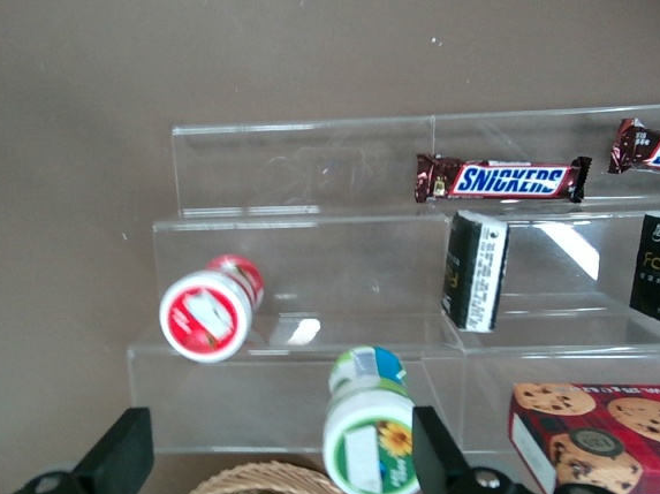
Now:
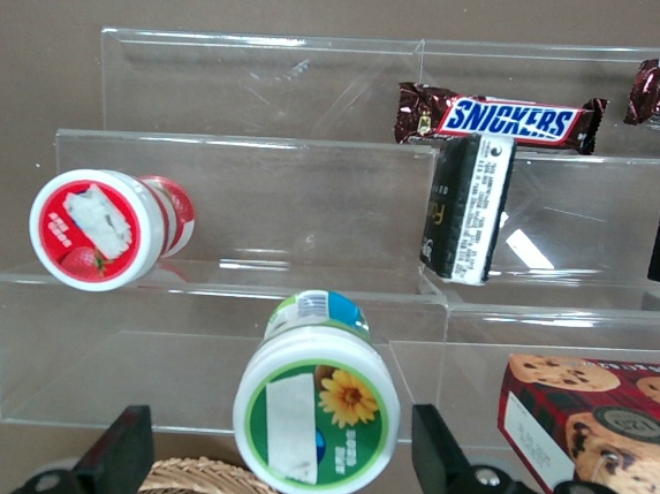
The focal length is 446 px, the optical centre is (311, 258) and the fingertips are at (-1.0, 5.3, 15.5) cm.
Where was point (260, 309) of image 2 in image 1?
[324, 360]
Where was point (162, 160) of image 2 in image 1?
[235, 242]
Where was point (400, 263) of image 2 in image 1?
[426, 307]
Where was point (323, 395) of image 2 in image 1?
[381, 438]
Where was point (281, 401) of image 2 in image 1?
[355, 444]
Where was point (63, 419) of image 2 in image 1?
[185, 446]
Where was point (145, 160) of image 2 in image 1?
[221, 243]
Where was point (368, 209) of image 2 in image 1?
[398, 265]
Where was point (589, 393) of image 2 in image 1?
[569, 416]
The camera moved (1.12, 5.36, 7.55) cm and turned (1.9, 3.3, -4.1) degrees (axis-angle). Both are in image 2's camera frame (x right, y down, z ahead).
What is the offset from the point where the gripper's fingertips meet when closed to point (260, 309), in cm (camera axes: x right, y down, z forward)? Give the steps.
Match in image 1: (324, 360)
Lens distortion: small
With the camera's turn undone = (324, 360) rotated by (-1.9, -3.3, 4.1) degrees = (290, 375)
Disparity in y = 375 - 309 = 66 px
Pixels from centre = 375 - 258 = 117 px
Depth = (focal length · move down - pixels from centre · move ahead) / disparity = (446 · 5.36 - 117 · 7.55) / 66 = (2390.56 - 883.35) / 66 = 1507.21 / 66 = 22.8 cm
Right of the camera = (x - centre x) · depth / focal length = (260 - 311) · 22.8 / 446 = -2.6 cm
Down from the camera = (y - centre y) · depth / focal length = (309 - 258) · 22.8 / 446 = 2.6 cm
Offset = (right, down, depth) - fingertips = (-2.6, 2.6, 22.8) - (-1.0, 5.3, 15.5) = (-1.6, -2.7, 7.3) cm
Between the fingers? no
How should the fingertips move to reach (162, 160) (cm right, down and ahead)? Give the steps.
Match in image 1: (235, 242)
Lens distortion: small
With the camera's turn undone = (235, 242) rotated by (-1.9, -3.3, 4.1) degrees = (209, 250)
Disparity in y = 250 - 160 = 90 px
Pixels from centre = 250 - 258 = -8 px
Depth = (focal length · move down - pixels from centre · move ahead) / disparity = (446 · 5.36 - (-8) · 7.55) / 90 = (2390.56 - (-60.4)) / 90 = 2450.96 / 90 = 27.2 cm
Right of the camera = (x - centre x) · depth / focal length = (162 - 311) · 27.2 / 446 = -9.1 cm
Down from the camera = (y - centre y) · depth / focal length = (160 - 258) · 27.2 / 446 = -6.0 cm
Offset = (right, down, depth) - fingertips = (-9.1, -6.0, 27.2) - (-1.0, 5.3, 15.5) = (-8.1, -11.3, 11.7) cm
Between the fingers? no
